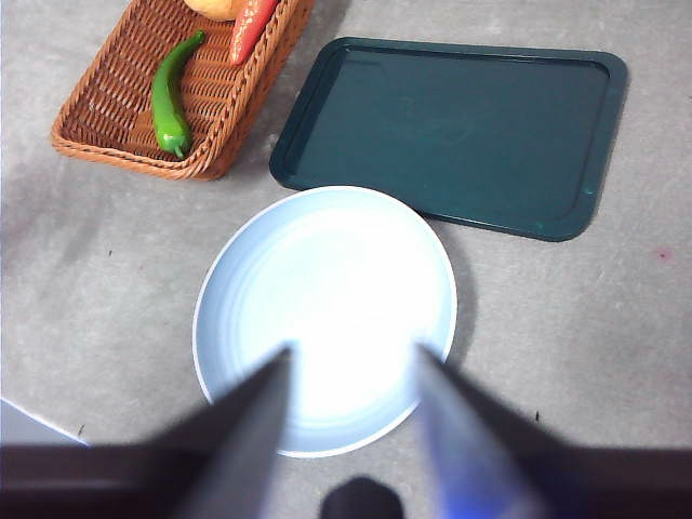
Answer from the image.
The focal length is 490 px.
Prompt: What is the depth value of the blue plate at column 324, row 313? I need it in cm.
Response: 37.2 centimeters

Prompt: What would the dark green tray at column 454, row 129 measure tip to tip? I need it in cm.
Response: 27.0 centimeters

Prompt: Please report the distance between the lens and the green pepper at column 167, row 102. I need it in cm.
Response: 45.5 centimeters

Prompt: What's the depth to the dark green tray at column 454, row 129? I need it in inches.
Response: 15.6 inches

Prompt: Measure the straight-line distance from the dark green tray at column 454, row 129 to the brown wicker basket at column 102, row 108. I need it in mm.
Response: 343 millimeters

